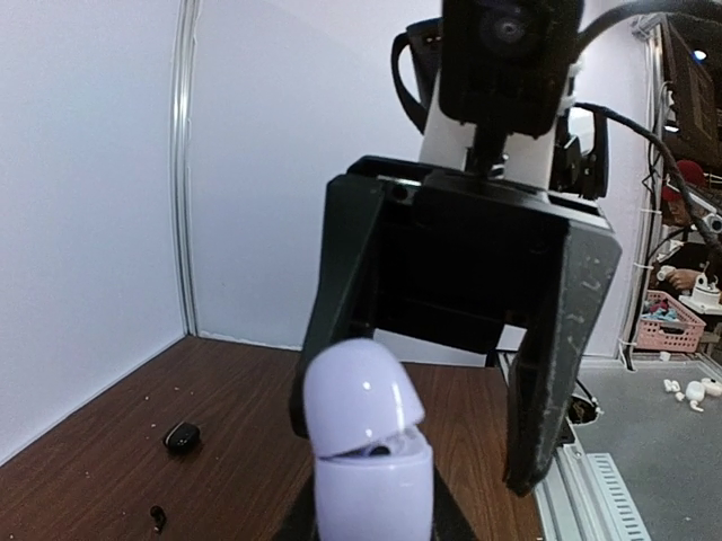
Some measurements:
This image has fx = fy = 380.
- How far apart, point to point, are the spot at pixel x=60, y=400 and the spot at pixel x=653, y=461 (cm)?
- about 93.3cm
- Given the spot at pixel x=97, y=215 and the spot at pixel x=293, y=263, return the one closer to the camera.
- the spot at pixel x=97, y=215
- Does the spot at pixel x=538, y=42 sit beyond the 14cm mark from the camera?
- no
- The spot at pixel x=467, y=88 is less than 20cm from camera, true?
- yes
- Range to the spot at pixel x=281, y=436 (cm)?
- about 49.8cm
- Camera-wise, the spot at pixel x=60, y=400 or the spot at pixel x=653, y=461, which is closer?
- the spot at pixel x=653, y=461
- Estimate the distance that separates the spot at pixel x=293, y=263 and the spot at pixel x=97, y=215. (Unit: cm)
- about 41.6cm
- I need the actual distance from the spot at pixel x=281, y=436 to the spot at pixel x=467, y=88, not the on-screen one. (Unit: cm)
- about 50.9cm
